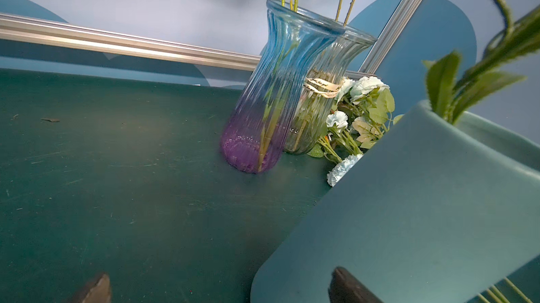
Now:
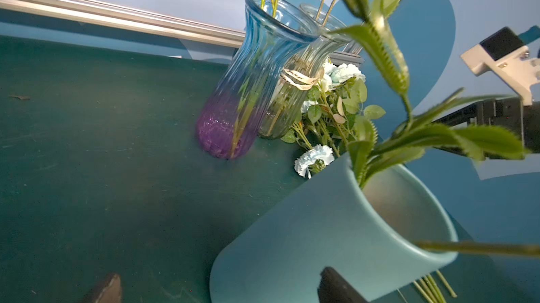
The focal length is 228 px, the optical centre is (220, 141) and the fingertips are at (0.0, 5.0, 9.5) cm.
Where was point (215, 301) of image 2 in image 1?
out of view
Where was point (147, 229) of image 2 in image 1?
[175, 244]
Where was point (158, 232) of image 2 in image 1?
[187, 247]
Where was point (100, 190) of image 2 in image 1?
[125, 204]
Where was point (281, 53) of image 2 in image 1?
[306, 53]
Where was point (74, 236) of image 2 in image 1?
[97, 250]
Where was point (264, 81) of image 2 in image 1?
[289, 86]
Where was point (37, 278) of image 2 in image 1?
[57, 296]
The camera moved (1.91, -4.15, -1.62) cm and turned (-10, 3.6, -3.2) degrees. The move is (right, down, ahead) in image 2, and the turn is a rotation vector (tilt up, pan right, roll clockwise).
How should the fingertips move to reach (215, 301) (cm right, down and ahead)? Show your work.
In image 1: out of view, so can't triangulate
Estimated depth ≈ 23.6 cm
Right of the camera ≈ -0.5 cm
Down from the camera ≈ 15.5 cm
Offset = (right, down, depth) − fingertips = (-0.5, 15.5, 23.6) − (0.0, 5.0, 9.5) = (-0.5, 10.5, 14.1) cm
Between the fingers? no
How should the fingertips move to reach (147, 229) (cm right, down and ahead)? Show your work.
In image 1: (175, 244)
Lens distortion: small
Without the rotation = (175, 244) rotated by (10, -3.6, 3.2) degrees = (159, 197)
Disparity in y = 197 − 229 = -32 px
Pixels from centre = 197 − 141 = 56 px
Depth = (focal length × move down − pixels from centre × move ahead) / disparity = (228 × (-4.15) − 56 × (-1.62)) / (-32) = (-946.2 − (-90.72)) / (-32) = -855.48 / (-32) = 26.7 cm
Right of the camera ≈ -8.5 cm
Down from the camera ≈ 9.6 cm
Offset = (right, down, depth) − fingertips = (-8.5, 9.6, 26.7) − (0.0, 5.0, 9.5) = (-8.5, 4.6, 17.2) cm
Between the fingers? no
